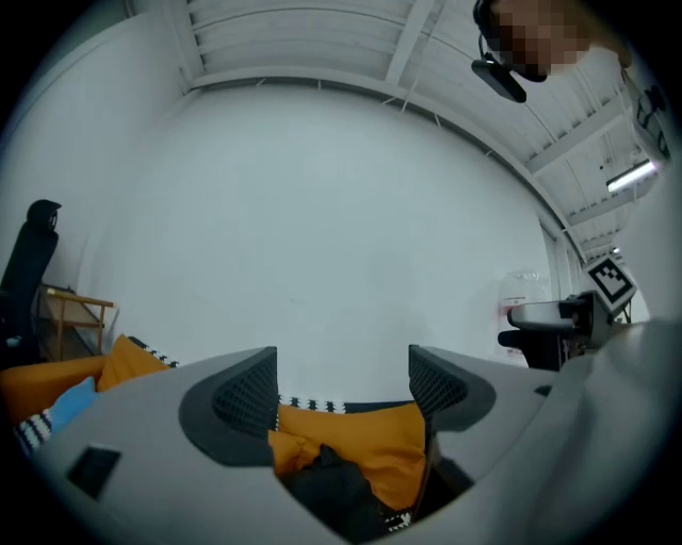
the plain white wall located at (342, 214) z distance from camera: 0.70 metres.
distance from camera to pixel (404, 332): 0.64 metres.
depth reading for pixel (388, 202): 0.77 metres.
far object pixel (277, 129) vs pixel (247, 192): Pixel (277, 129).
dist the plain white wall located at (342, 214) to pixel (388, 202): 0.26 metres.
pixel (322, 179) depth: 0.72 metres.
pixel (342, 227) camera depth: 0.69 metres.
